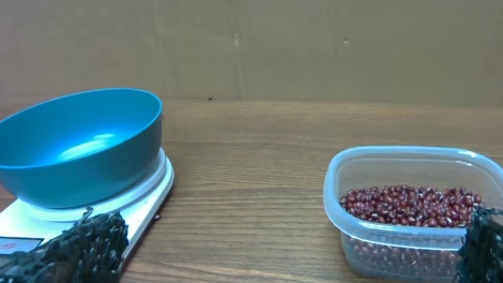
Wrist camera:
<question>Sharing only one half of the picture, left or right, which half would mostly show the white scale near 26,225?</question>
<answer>left</answer>
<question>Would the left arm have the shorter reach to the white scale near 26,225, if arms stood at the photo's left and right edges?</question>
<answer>yes</answer>
